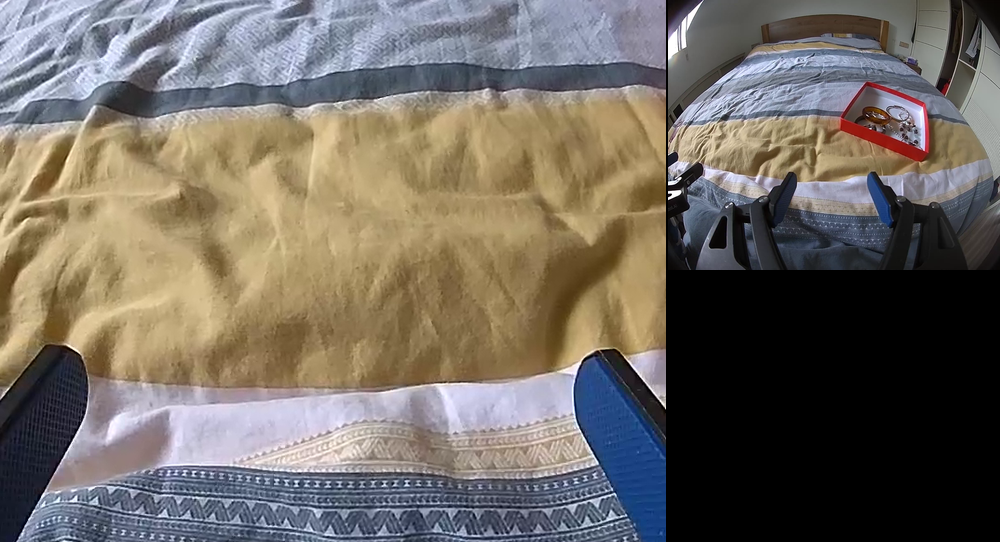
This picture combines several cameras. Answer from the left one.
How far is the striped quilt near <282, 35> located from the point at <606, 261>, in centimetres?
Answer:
25.1
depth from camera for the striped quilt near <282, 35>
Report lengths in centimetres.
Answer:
35.9
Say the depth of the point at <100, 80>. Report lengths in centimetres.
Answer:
34.6
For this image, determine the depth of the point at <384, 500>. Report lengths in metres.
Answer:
0.163
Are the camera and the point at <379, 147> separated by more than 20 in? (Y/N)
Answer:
N
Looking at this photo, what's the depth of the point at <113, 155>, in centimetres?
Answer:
29.9
